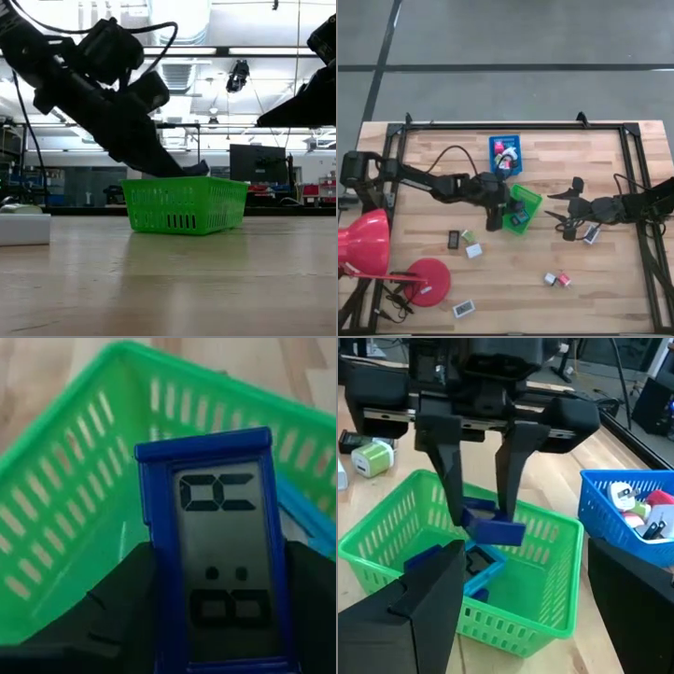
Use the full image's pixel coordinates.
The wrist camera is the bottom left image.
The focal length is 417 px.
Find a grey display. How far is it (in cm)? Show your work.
Pixel: (220, 563)
Endpoints: (215, 466), (236, 659)
Span in the image = sqrt((236 - 215)^2 + (659 - 466)^2) = 194 px
Physical span: about 4.3 cm
Depth = focal length * physical span / span in the image = 417 * 4.3 / 194 = 9.2 cm
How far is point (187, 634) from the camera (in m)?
0.091
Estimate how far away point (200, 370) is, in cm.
14.7
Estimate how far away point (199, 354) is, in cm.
23.7
